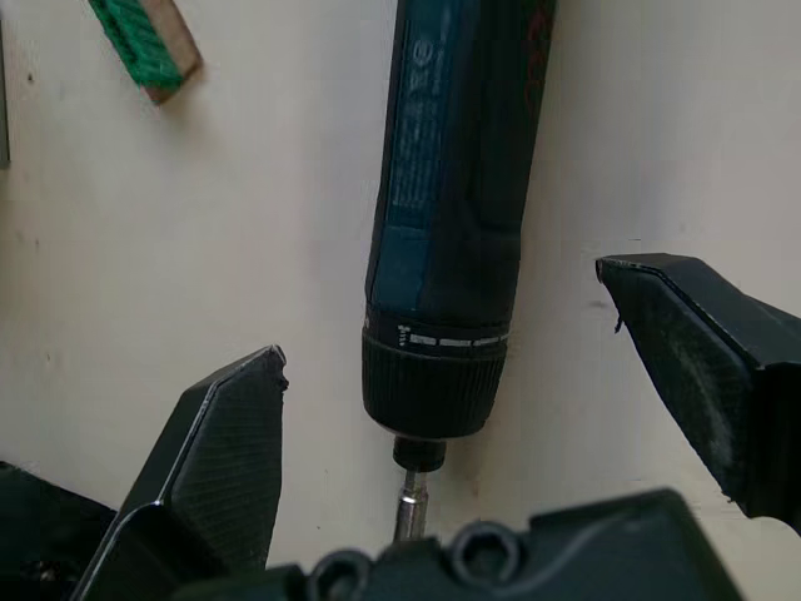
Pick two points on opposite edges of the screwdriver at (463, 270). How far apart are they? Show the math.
Physical span ~ 4.0 cm
Edges: (368, 260), (517, 277)
Span in the image = sqrt((517 - 368)**2 + (277 - 260)**2) = 150 px
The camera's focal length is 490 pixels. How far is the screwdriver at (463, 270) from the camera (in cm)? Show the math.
Distance from the camera = focal length * physical span / span in the image = 490 * 4.0 / 150 = 13.1 cm
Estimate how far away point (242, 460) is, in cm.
7.9
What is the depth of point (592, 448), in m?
0.151
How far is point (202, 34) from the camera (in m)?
0.176
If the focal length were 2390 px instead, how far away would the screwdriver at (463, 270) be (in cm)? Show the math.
Distance from the camera = focal length * physical span / span in the image = 2390 * 4.0 / 150 = 63.7 cm
